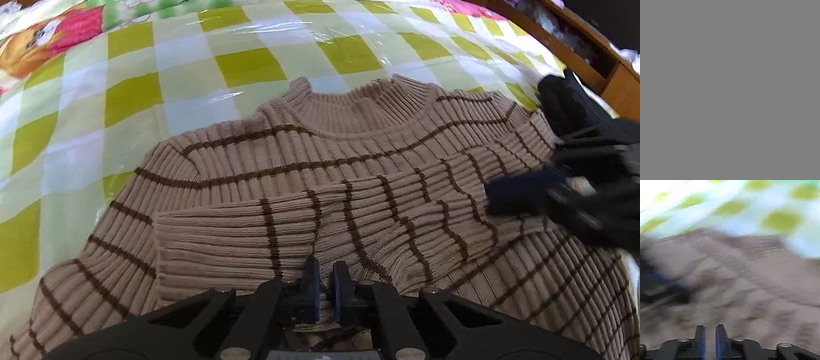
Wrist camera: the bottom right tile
Is the spot at pixel [765, 199] or is the spot at pixel [777, 280] the farther one from the camera? The spot at pixel [765, 199].
Which one is more in the foreground, the spot at pixel [752, 335] or the spot at pixel [669, 184]? The spot at pixel [752, 335].
Which is farther away in this picture, the sweater at [765, 295] or the spot at pixel [758, 242]? The spot at pixel [758, 242].
i need the depth for the spot at pixel [707, 309] 8.8 inches.
I want to know how far the spot at pixel [811, 204] is from the camera. 13.7 inches.
